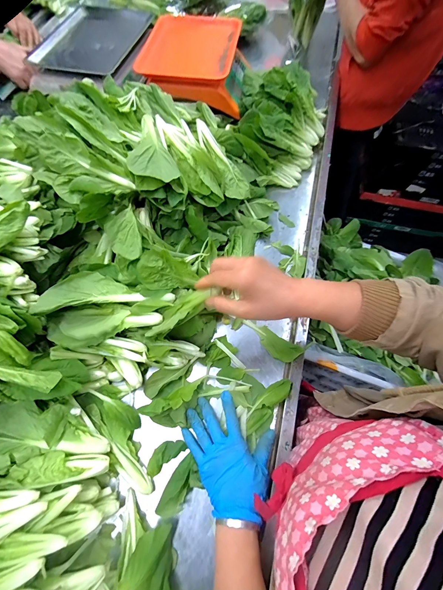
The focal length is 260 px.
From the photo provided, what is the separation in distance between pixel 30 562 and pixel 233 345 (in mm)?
372

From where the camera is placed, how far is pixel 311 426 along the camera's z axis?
357mm

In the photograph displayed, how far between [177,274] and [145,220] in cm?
13.4

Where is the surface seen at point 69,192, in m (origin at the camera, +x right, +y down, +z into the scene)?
(-0.232, -0.154, 0.407)

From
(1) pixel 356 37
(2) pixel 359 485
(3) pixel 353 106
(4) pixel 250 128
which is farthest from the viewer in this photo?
(3) pixel 353 106

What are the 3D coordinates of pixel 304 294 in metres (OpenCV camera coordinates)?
(0.097, 0.001, 0.310)

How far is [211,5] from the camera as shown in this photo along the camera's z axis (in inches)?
34.94

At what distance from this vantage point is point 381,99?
72.2 centimetres

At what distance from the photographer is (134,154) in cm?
45.4

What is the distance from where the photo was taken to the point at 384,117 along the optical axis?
0.755 metres

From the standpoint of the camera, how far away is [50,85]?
0.710 m

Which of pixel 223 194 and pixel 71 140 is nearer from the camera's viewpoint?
pixel 71 140

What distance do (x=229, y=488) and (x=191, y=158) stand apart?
20.77 inches

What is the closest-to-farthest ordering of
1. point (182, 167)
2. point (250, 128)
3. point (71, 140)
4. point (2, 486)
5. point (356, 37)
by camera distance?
point (2, 486) → point (71, 140) → point (182, 167) → point (250, 128) → point (356, 37)

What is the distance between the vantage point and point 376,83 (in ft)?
2.311

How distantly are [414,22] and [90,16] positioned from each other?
84.9cm

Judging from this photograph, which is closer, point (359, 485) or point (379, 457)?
point (359, 485)

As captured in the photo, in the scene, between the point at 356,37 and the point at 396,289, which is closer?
the point at 396,289

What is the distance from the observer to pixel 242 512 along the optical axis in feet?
0.998

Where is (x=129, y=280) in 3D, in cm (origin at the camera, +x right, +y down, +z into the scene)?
(-14.5, -2.1, 41.3)

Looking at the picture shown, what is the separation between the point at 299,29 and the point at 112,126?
77.0 centimetres

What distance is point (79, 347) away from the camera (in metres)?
0.400

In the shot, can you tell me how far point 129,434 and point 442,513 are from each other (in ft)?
1.221
